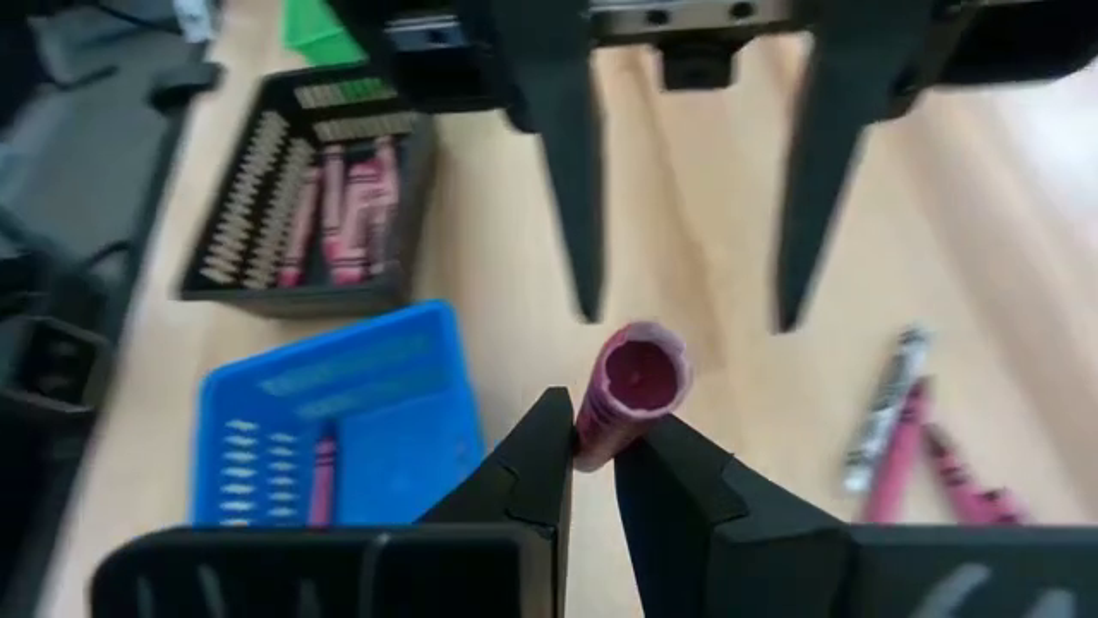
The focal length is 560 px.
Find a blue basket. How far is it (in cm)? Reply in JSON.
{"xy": [371, 380], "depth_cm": 25.6}
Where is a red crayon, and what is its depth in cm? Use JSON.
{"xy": [627, 412], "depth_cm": 6.3}
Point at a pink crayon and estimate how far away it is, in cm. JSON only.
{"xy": [889, 479], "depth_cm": 21.5}
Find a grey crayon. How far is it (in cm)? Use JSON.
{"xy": [910, 359], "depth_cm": 23.4}
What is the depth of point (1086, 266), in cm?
24.5
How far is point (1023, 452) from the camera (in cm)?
21.6
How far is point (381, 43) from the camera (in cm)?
15.6
